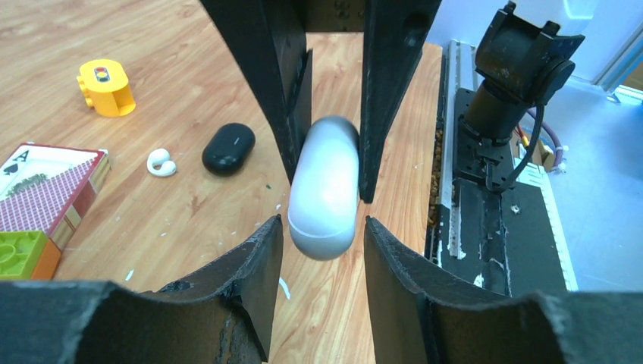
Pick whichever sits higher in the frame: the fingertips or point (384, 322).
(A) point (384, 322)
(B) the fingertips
(B) the fingertips
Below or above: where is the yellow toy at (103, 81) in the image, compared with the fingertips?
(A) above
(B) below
(A) above
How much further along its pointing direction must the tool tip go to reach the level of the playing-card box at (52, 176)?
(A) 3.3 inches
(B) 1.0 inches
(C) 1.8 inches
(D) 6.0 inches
(A) 3.3 inches
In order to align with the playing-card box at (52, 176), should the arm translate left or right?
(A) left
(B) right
(A) left
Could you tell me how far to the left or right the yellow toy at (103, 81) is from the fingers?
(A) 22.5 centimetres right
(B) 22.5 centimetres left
(B) 22.5 centimetres left
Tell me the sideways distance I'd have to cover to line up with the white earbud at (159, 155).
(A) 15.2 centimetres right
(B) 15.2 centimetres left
(B) 15.2 centimetres left
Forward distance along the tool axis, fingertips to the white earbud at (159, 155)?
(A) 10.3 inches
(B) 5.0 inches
(B) 5.0 inches
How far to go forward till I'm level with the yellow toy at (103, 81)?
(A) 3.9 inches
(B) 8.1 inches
(B) 8.1 inches
